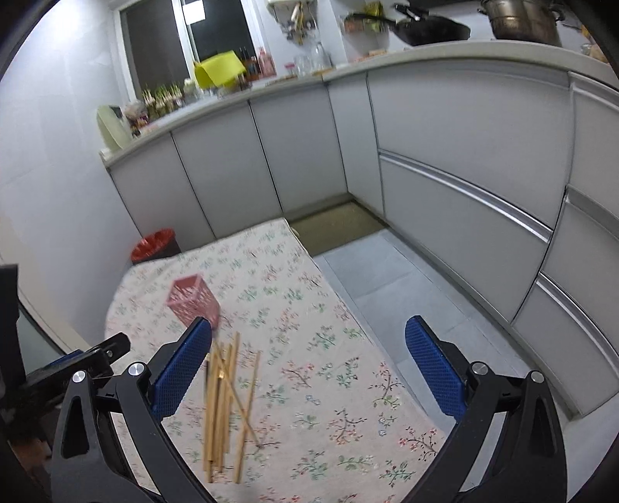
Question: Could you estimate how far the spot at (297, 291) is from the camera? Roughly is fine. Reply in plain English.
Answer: Looks like 0.48 m.

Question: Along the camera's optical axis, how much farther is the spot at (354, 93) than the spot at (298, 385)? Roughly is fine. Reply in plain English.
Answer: Something like 0.49 m.

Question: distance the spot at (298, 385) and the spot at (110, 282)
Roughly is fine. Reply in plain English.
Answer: About 0.86 m apart.

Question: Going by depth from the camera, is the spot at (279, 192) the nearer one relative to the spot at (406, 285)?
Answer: No

